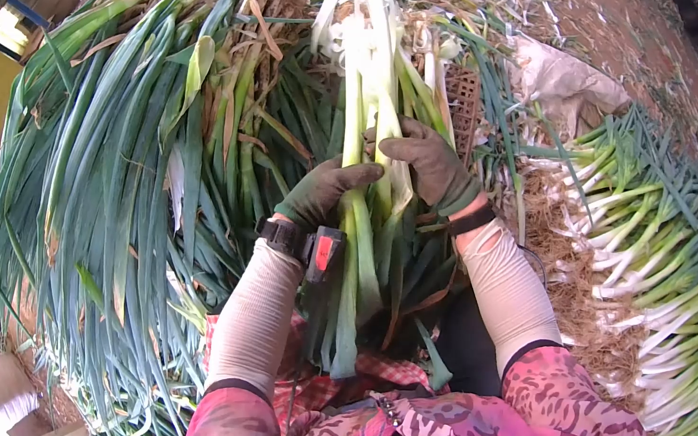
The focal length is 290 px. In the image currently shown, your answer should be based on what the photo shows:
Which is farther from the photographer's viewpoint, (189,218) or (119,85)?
(189,218)

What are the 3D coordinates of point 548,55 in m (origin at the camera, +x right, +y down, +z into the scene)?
(0.777, -0.615, 0.794)

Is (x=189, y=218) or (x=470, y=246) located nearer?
(x=470, y=246)

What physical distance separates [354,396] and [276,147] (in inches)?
18.66

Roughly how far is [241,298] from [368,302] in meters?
0.159

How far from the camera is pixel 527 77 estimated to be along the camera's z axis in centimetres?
85.7

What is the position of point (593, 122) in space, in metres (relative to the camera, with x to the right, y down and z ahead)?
(1.075, -0.407, 0.884)

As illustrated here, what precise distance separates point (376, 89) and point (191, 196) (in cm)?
32.8

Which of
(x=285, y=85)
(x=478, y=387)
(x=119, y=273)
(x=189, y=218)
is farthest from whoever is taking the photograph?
(x=285, y=85)

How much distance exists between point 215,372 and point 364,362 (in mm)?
223

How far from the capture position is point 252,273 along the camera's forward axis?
1.042 feet

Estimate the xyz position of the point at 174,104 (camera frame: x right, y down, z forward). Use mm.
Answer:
(-259, -169, 355)

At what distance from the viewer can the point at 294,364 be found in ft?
1.171

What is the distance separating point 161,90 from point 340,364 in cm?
47.5

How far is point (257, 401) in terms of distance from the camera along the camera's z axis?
229 mm

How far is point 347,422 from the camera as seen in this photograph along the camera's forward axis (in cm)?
25.0

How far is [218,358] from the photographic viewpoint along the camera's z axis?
26.9 centimetres

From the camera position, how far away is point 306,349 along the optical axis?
1.235 ft

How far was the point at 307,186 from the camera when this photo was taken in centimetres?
35.2

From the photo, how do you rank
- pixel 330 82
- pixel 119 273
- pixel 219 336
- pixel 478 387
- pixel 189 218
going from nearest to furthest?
pixel 219 336 → pixel 119 273 → pixel 478 387 → pixel 189 218 → pixel 330 82

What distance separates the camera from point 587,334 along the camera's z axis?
1.620 ft

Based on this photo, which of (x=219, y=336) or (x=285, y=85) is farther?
(x=285, y=85)

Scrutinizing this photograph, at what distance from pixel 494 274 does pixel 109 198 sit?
19.70 inches
